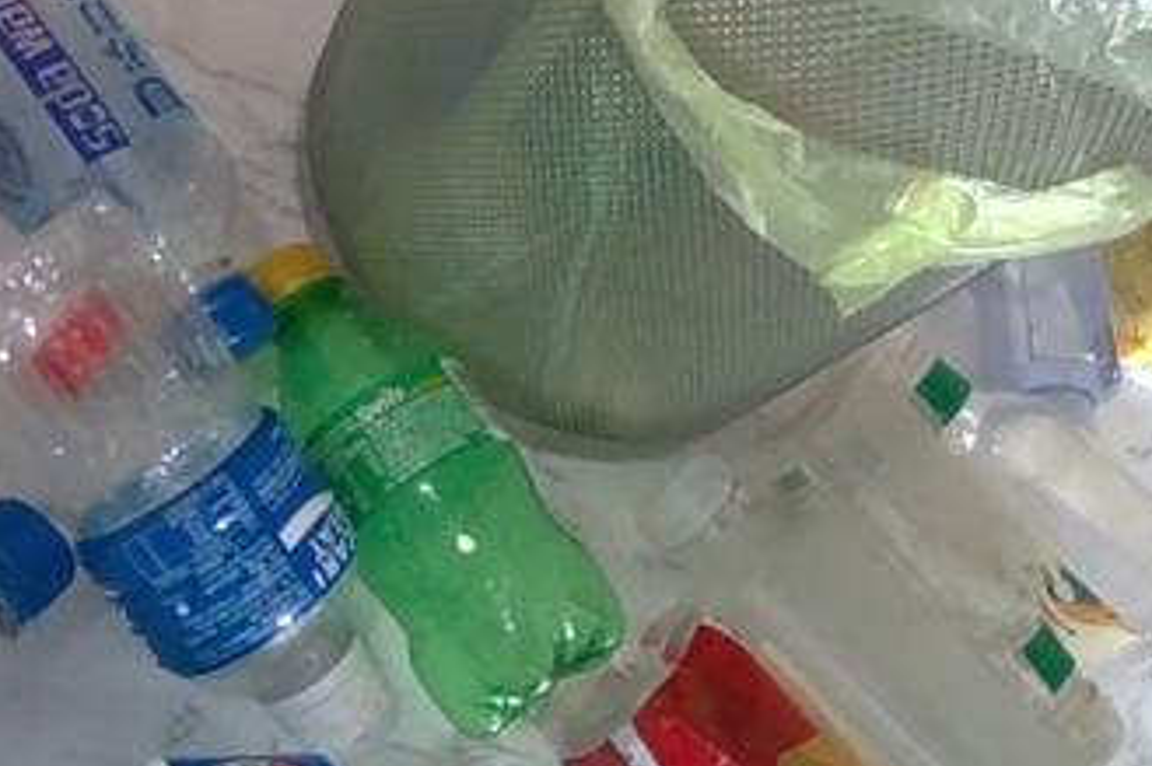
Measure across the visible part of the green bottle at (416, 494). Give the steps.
True size ~ 15.6 cm
Opposite edges: (253, 271), (554, 684)
Apparent size = sqrt((554 - 253)**2 + (684 - 271)**2) = 511 px
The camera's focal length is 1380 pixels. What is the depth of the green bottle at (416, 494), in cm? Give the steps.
Depth = focal length * true size / apparent size = 1380 * 15.6 / 511 = 42.1 cm
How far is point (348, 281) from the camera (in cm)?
45.1
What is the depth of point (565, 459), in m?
0.475
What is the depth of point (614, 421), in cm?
44.8
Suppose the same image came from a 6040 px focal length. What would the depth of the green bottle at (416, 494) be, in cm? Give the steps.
Depth = focal length * true size / apparent size = 6040 * 15.6 / 511 = 184.4 cm
